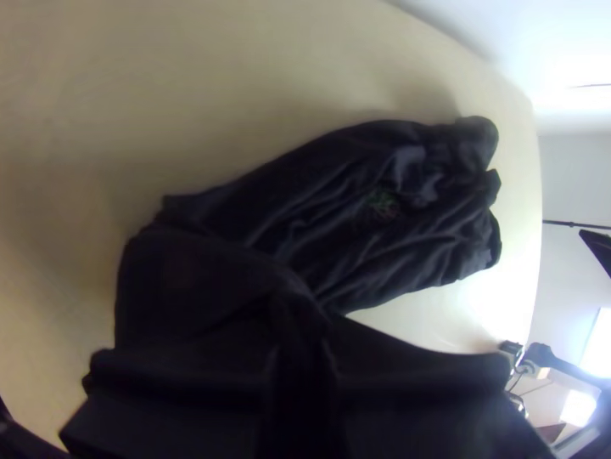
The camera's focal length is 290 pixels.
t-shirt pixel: (x=353, y=212)
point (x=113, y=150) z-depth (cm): 18.7
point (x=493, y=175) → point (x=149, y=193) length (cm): 44.1
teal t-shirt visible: N
